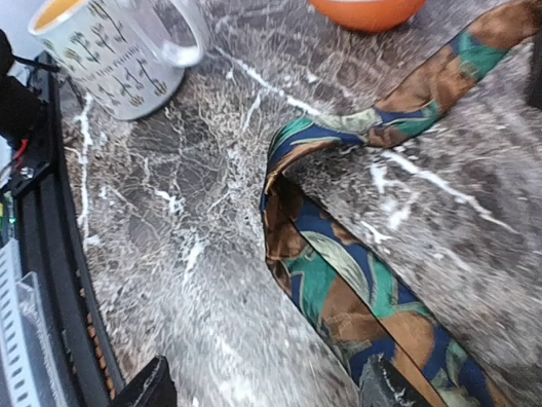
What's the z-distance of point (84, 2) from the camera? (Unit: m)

0.182 m

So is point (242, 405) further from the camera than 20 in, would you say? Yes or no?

no

